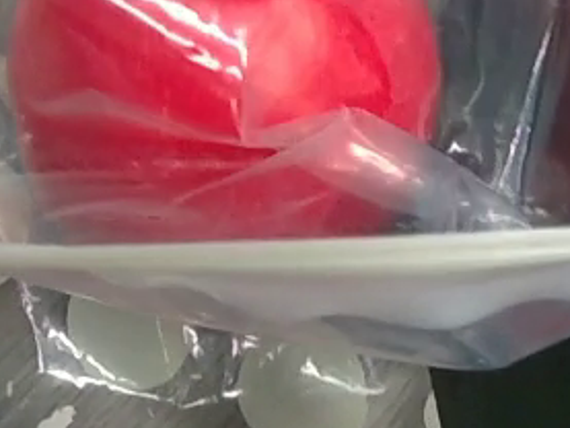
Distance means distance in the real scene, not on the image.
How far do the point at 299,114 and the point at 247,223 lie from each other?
0.69 inches

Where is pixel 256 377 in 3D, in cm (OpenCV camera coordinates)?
(-0.7, 3.5, 18.0)

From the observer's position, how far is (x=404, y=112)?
129 mm

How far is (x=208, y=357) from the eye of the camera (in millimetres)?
177

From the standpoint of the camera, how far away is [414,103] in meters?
0.131

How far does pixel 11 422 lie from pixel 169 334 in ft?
0.121

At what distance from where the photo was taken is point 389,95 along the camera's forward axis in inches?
4.98

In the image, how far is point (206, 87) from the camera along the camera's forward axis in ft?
0.380

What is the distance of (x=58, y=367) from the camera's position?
0.546 feet

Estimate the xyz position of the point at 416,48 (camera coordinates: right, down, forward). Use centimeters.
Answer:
(2.1, -2.7, 13.1)

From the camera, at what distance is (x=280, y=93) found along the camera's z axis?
11.7 cm

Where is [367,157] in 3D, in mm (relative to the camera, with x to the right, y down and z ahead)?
(12, -9, 123)

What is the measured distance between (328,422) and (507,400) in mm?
77

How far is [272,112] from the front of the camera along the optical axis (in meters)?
0.117

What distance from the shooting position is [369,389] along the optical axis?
187mm
